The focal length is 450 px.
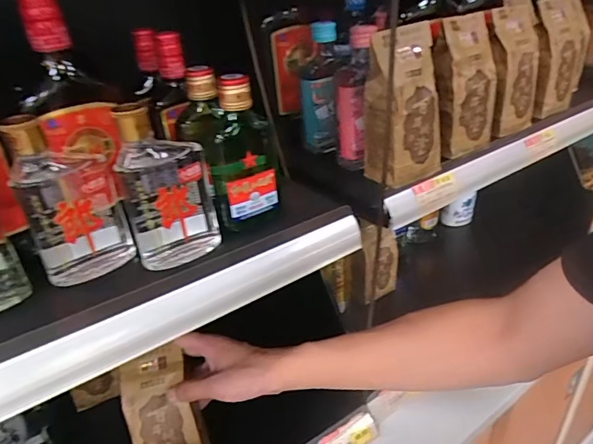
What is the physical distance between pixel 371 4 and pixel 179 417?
594 mm

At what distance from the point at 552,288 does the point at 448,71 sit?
0.904ft

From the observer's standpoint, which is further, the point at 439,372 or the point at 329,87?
the point at 329,87

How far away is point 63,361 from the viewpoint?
0.303 metres

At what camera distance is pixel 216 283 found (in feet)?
1.164

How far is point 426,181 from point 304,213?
0.133 m

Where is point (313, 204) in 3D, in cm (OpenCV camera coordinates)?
(1.8, -1.9, 48.0)

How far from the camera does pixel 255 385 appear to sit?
0.456 m

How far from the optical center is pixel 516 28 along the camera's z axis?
54.4 cm

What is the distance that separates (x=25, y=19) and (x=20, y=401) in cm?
26.4

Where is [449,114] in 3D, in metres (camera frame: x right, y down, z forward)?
(0.173, -0.121, 0.511)

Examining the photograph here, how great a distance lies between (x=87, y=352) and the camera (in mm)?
310

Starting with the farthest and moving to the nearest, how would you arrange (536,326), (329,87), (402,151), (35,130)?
(329,87), (402,151), (536,326), (35,130)

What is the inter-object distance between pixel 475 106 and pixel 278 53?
24.2cm

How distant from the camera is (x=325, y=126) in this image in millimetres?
562

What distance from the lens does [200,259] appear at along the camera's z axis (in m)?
0.389

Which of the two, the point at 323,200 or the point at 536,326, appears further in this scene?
the point at 323,200

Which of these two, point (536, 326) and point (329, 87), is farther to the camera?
point (329, 87)

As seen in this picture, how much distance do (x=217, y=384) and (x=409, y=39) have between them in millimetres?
392

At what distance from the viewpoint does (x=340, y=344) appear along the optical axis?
0.451 m

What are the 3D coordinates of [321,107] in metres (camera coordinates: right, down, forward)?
(0.031, -0.138, 0.548)

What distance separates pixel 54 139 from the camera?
36.3 cm

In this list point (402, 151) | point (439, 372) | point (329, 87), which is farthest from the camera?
point (329, 87)
